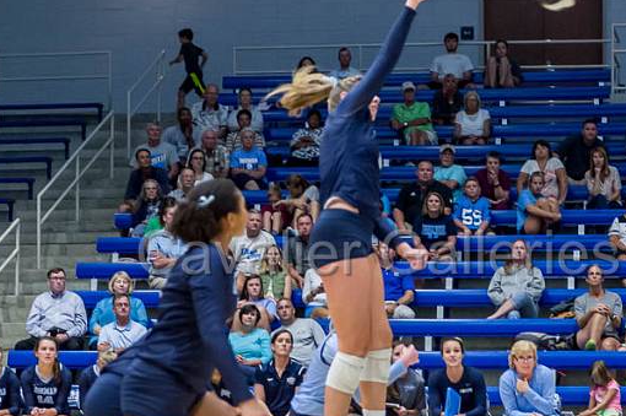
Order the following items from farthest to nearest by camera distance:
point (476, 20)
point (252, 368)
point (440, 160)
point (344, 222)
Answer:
point (476, 20)
point (440, 160)
point (252, 368)
point (344, 222)

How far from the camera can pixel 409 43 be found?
885 inches

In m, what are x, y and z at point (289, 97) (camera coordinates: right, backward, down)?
(-0.11, -7.01, -0.52)

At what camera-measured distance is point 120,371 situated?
5.77 metres

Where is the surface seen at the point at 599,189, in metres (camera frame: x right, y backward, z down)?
(3.32, -16.96, -0.22)

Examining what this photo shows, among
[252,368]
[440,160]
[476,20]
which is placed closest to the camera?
[252,368]

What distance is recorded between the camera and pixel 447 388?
12776 mm

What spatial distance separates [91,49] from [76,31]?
0.39 m

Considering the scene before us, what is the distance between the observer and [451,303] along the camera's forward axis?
15387mm

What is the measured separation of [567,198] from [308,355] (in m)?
4.77

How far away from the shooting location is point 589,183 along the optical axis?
669 inches

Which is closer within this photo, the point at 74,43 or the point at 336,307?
the point at 336,307

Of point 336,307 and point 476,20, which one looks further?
point 476,20

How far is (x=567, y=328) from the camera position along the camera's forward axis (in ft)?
47.3

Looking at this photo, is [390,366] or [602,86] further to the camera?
[602,86]

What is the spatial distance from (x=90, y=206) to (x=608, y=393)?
8.72 meters

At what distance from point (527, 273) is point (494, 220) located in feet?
5.64

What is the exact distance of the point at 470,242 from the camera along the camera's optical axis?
52.9 feet

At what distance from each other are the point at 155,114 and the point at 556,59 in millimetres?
6071

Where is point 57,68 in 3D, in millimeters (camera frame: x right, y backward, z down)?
(-3961, -23127, -2165)

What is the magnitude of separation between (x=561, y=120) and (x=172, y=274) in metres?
14.7

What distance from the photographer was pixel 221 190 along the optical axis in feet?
18.5

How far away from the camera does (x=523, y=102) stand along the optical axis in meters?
20.2
